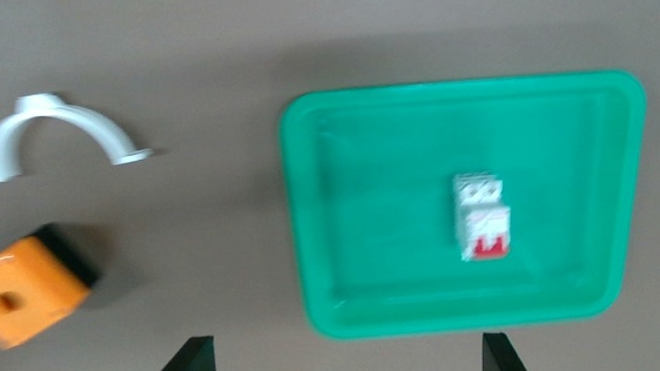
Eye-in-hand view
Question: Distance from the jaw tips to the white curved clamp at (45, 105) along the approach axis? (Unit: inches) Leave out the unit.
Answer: 9.9

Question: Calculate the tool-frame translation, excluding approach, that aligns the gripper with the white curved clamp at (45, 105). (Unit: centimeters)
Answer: left by 28.2; up by 9.5

